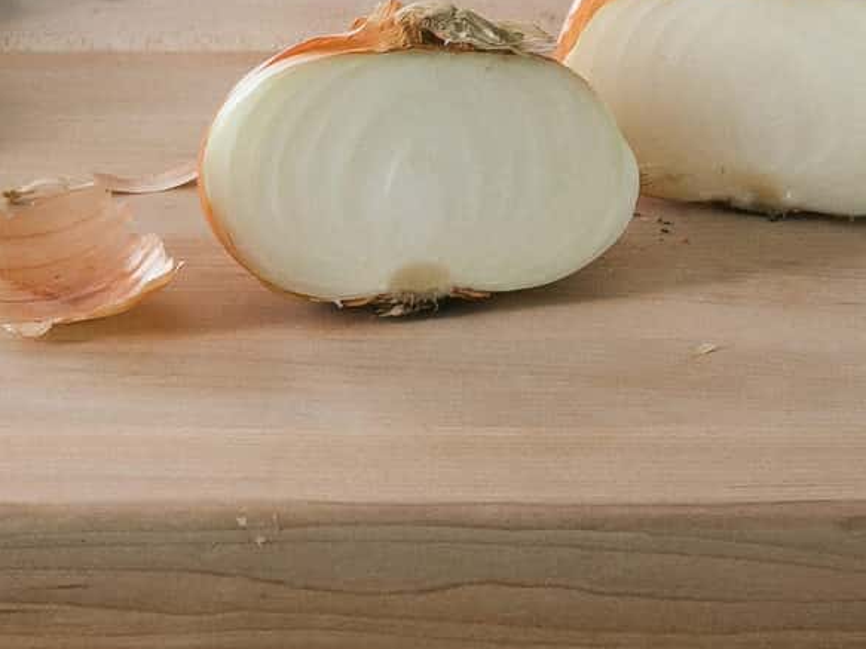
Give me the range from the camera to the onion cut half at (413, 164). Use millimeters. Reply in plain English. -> The onion cut half at (413, 164) lies at roughly 954mm from the camera.
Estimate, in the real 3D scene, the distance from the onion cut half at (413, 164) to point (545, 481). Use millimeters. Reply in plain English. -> The actual distance between the onion cut half at (413, 164) and point (545, 481) is close to 87mm.
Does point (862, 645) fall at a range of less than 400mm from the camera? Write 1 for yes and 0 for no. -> 0
